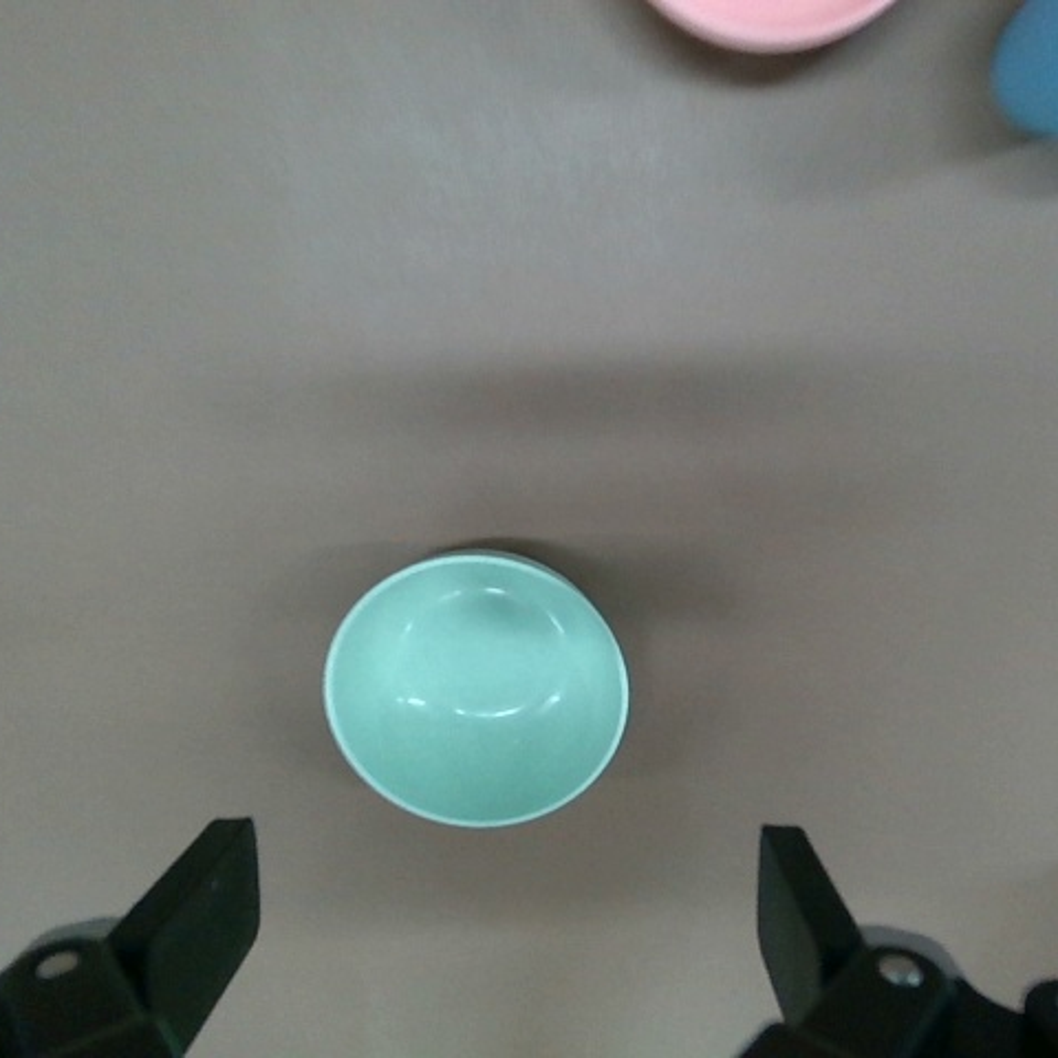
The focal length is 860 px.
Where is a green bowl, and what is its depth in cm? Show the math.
Pixel: (479, 691)
Edge pixels: (335, 738), (618, 644)
Span in the image = sqrt((618 - 335)^2 + (738 - 644)^2) = 298 px
Actual span ≈ 13.5 cm
Depth = focal length * actual span / span in the image = 860 * 13.5 / 298 = 39.0 cm
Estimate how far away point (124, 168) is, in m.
0.359
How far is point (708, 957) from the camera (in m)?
0.492
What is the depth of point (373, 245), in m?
0.370
